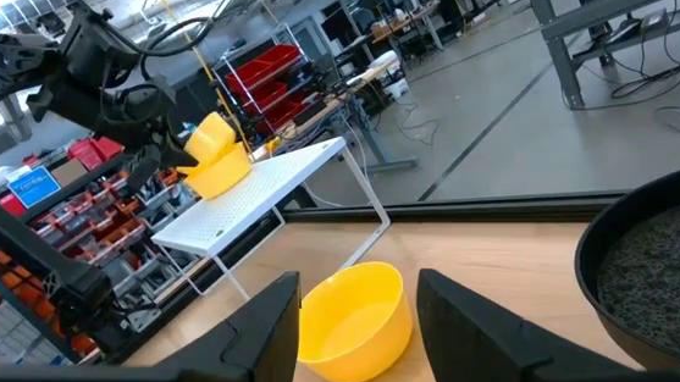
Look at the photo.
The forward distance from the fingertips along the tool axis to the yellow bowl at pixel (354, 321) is 23.1 centimeters.
